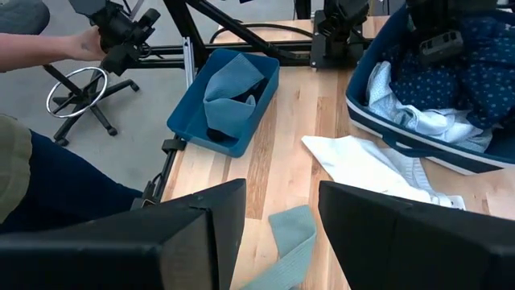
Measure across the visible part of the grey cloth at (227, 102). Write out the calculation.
True span ~ 18.8 cm
Edge pixels: (214, 129), (248, 61)
Span in the image = sqrt((248 - 214)**2 + (129 - 61)**2) = 76 px
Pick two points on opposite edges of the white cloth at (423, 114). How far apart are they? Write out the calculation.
True span ~ 23.0 cm
Edge pixels: (368, 80), (482, 151)
Span in the image = sqrt((482 - 368)**2 + (151 - 80)**2) = 134 px
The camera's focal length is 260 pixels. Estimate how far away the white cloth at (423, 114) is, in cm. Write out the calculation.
Distance from the camera = focal length * true span / span in the image = 260 * 23.0 / 134 = 44.6 cm
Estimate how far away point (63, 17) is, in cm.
259.1
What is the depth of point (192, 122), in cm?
65.3
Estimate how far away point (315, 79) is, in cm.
65.4
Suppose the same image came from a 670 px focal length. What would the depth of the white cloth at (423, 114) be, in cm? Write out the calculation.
Distance from the camera = focal length * true span / span in the image = 670 * 23.0 / 134 = 115.0 cm
